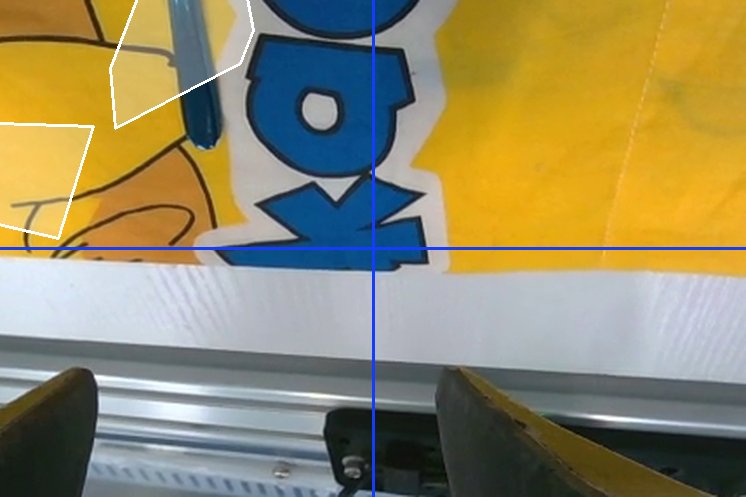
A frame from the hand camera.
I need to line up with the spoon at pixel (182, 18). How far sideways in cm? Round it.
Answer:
Left: 2 cm.
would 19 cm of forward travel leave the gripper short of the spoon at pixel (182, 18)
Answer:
No.
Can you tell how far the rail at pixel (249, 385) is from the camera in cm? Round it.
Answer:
32 cm.
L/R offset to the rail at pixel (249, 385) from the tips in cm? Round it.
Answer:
Left: 1 cm.
